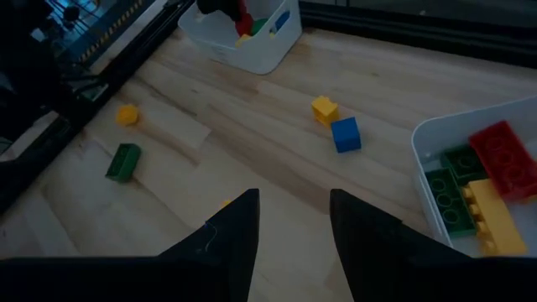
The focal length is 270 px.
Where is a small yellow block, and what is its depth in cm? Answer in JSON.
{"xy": [127, 114], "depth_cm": 51.1}
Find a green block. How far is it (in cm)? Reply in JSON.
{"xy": [457, 219], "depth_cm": 24.7}
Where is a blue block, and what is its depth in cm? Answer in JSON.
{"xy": [346, 133], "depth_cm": 32.5}
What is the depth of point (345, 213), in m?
0.09
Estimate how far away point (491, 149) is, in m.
0.25
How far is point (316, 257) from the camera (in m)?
0.30
